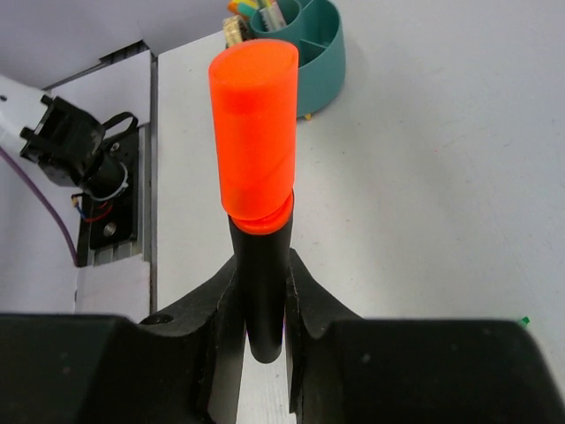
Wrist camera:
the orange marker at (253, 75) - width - 1.6 cm
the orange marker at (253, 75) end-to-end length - 4.0 cm
